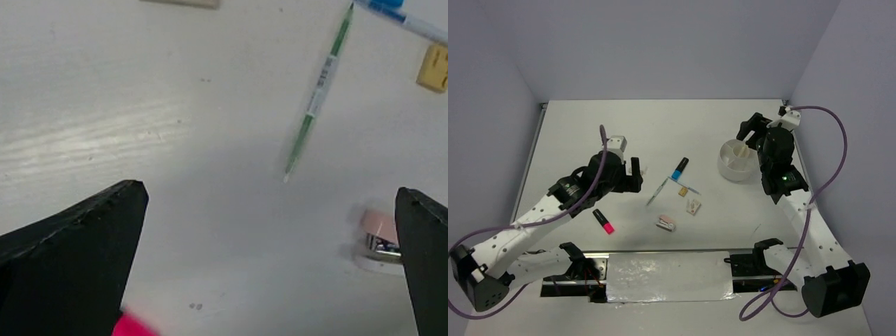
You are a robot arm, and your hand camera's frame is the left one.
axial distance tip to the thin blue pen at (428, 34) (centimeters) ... 22
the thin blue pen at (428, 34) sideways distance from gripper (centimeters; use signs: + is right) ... 12
